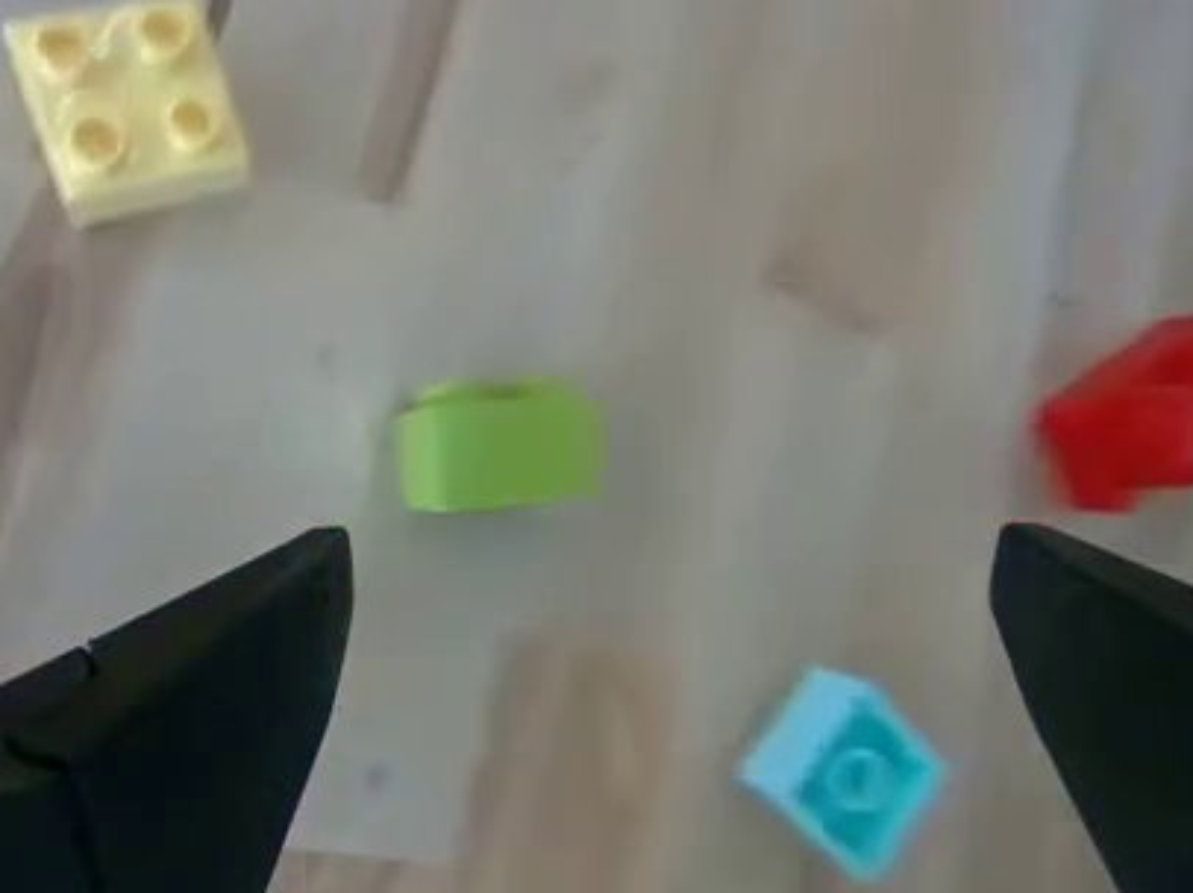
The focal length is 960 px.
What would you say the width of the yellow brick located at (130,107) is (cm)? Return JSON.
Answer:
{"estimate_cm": 3.2}
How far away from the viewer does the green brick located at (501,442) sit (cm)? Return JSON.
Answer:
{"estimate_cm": 17.2}
